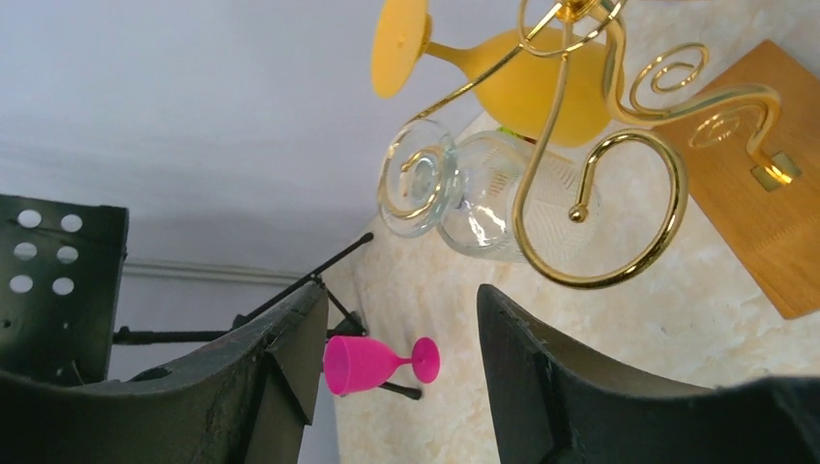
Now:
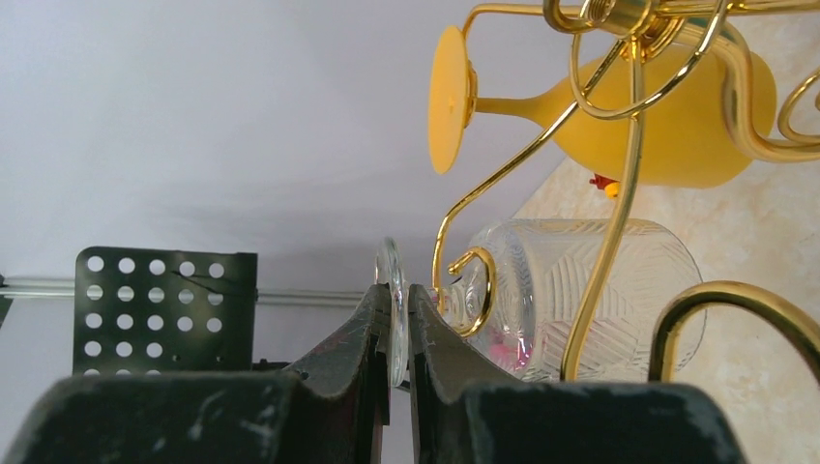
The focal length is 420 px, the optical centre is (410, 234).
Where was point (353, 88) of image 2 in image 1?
[261, 44]
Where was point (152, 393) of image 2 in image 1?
on the gripper
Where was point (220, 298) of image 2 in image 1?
[75, 256]
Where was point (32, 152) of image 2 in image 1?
out of view
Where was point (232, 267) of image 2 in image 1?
[94, 221]
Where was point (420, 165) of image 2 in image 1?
[315, 135]
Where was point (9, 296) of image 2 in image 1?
out of view
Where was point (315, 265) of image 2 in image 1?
[185, 232]
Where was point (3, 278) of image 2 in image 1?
out of view
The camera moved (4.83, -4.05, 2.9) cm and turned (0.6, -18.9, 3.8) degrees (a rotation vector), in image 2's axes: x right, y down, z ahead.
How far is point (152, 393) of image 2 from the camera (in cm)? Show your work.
Same point in image 1: it moves with the camera, so can't triangulate
Estimated depth ≈ 3.3 cm
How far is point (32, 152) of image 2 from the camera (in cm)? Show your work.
Same point in image 1: out of view, so can't triangulate
Estimated depth ≈ 56.4 cm
